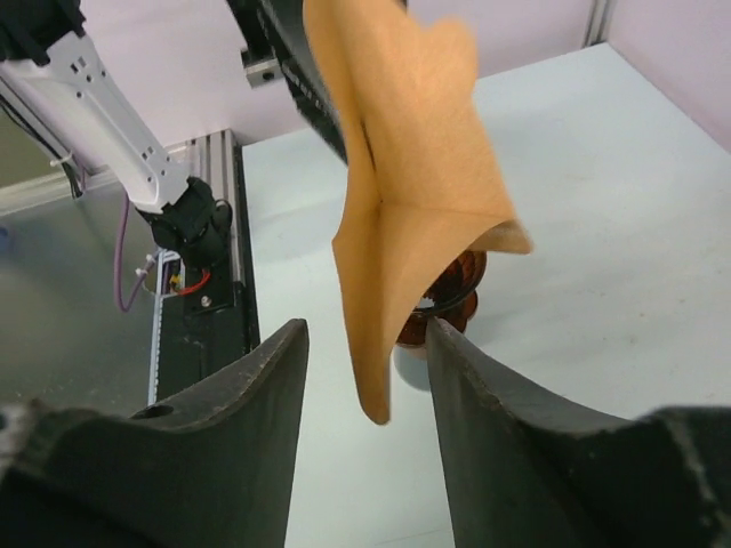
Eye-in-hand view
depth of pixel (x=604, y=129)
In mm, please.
692 mm
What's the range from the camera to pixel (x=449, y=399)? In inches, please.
4.4 in
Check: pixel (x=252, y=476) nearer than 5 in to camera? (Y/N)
Y
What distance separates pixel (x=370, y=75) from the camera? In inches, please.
5.0 in
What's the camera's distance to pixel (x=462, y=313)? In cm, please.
38.4 cm
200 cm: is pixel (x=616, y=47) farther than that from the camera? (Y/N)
N
